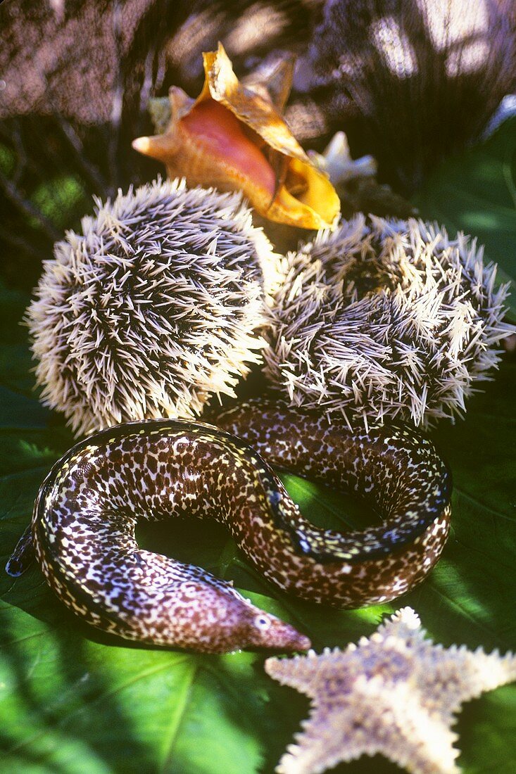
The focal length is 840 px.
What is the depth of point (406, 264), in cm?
38.0
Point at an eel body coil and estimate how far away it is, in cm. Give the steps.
Position in the image: (248, 513)
Opposite edges: (16, 547), (447, 501)
Size in the image = √((447 - 16)² + (547 - 501)²) = 433 px
Actual size ≈ 17.7 cm
Distance from the camera = focal length × actual size / size in the image = 840 × 17.7 / 433 = 34.3 cm
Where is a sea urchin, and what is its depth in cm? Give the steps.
Position in the image: (150, 306)
Opposite edges: (55, 408), (243, 206)
Size in the image = √((243 - 55)² + (408 - 206)²) = 276 px
Actual size ≈ 12.0 cm
Distance from the camera = focal length × actual size / size in the image = 840 × 12.0 / 276 = 36.5 cm
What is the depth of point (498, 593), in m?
0.35
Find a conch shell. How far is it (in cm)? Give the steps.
Position in the image: (244, 147)
Opposite edges: (170, 90), (336, 218)
Size in the image = √((336 - 170)² + (218 - 90)²) = 210 px
Actual size ≈ 10.2 cm
Distance from the camera = focal length × actual size / size in the image = 840 × 10.2 / 210 = 40.8 cm
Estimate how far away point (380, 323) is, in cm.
37.1
